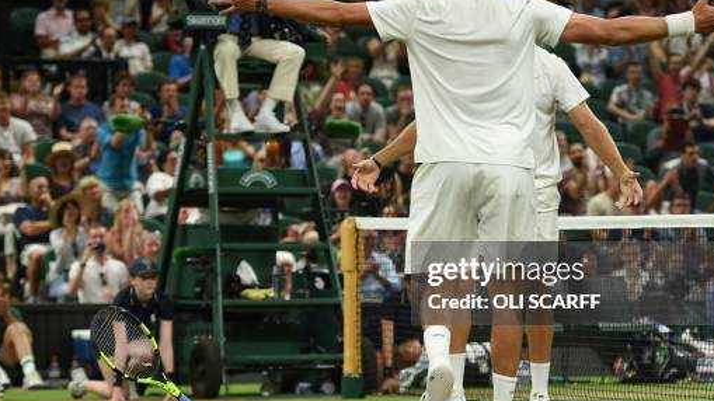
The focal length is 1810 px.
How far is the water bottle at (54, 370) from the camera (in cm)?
1893.8
